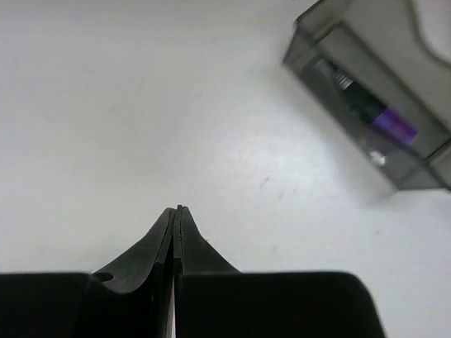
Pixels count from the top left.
my fingertips and the grey bin at (361, 28), less than 20 centimeters apart?
Options: Yes | No
No

